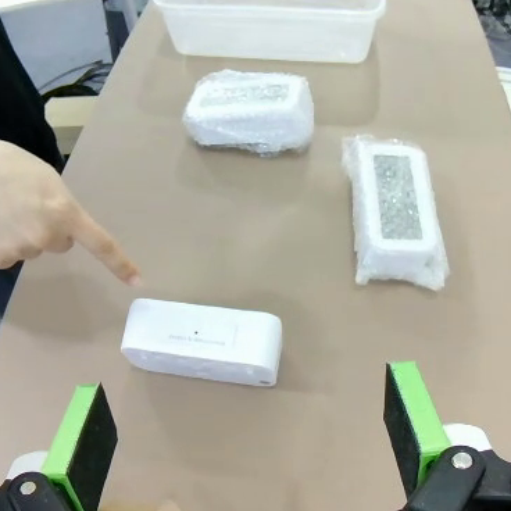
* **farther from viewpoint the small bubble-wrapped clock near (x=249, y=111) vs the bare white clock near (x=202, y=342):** the small bubble-wrapped clock
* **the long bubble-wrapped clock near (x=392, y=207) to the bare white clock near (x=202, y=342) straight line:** 23.1 cm
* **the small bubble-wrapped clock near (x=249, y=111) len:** 15.2 cm
